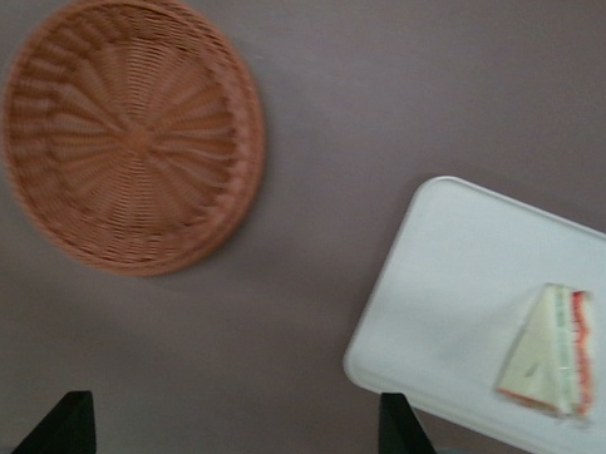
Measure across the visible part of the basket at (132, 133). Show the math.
True size: about 28.6 cm
Edges: (1, 132), (262, 132)
Size in the image = 262 - 1 = 261 px
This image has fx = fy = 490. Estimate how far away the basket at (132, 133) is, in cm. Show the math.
Distance = focal length * true size / size in the image = 490 * 28.6 / 261 = 53.7 cm
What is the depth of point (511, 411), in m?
0.572
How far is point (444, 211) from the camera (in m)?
0.539
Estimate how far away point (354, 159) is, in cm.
54.1
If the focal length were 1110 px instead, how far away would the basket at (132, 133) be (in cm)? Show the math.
Distance = focal length * true size / size in the image = 1110 * 28.6 / 261 = 121.6 cm
